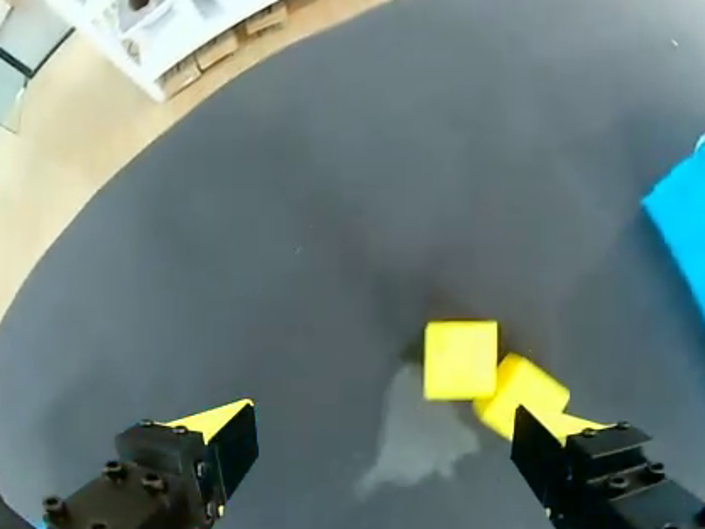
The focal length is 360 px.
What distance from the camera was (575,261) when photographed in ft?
0.544

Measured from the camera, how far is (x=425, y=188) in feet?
0.616

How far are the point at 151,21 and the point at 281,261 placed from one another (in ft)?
4.071

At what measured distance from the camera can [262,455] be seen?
176mm

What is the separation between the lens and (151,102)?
1.209 meters

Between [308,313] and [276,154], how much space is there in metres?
0.098

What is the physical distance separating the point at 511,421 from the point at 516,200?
0.116m

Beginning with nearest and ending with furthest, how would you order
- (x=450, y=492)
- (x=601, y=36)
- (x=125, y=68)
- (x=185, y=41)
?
(x=450, y=492) → (x=601, y=36) → (x=125, y=68) → (x=185, y=41)

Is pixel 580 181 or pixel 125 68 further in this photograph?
pixel 125 68

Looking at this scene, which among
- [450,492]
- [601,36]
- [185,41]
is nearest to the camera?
[450,492]

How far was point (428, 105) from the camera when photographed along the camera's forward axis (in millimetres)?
197

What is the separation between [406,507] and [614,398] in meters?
0.131

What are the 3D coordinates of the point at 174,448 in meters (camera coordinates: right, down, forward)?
(-0.042, 0.042, 0.067)

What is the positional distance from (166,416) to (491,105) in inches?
11.04

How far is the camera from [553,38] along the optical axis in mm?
194

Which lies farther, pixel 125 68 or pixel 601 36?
pixel 125 68

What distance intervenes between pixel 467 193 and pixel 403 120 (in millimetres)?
59

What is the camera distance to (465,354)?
0.140 metres

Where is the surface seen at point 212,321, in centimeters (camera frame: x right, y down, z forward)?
(-8.2, 3.3, 19.5)

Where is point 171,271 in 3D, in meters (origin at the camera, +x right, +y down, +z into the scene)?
(-0.115, 0.003, 0.206)

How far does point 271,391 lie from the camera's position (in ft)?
0.597

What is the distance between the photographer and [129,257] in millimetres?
215

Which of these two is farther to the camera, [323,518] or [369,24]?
[369,24]
